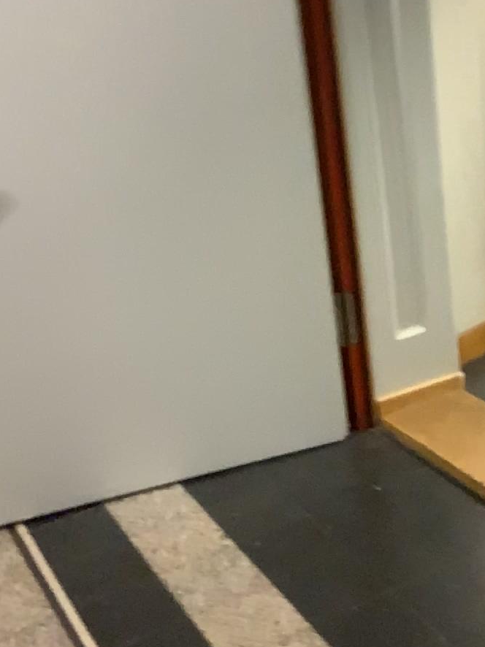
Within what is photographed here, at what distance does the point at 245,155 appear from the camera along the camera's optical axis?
3.01 m

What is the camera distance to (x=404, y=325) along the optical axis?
3403 mm

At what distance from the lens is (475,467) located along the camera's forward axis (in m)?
3.02

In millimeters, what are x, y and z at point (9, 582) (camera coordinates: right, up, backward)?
(-547, -610, -2906)

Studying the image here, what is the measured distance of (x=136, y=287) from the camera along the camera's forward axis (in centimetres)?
305

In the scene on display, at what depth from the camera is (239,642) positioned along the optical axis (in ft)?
8.34

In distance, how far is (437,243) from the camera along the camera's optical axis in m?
3.43

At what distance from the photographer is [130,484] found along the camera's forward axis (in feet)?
10.6

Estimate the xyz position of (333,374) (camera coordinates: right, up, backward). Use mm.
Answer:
(253, -142, -3283)

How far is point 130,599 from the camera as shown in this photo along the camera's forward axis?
2.75m

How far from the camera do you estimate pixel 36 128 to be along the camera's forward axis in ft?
9.39

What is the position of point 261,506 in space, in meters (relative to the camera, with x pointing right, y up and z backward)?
(0.05, -0.46, -3.05)
